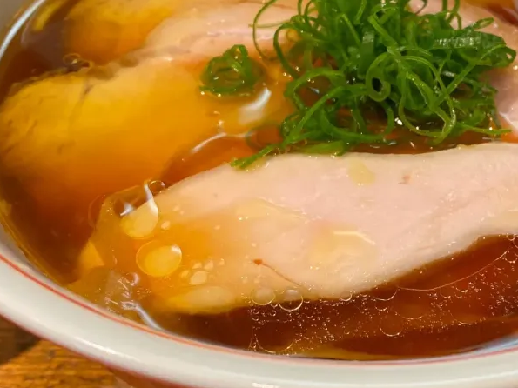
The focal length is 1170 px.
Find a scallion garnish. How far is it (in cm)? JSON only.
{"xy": [375, 59], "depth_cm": 25.8}
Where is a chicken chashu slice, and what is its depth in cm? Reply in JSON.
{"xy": [349, 218], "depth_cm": 24.2}
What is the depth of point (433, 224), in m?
0.244
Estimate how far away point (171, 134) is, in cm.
26.0
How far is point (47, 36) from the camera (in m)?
0.283
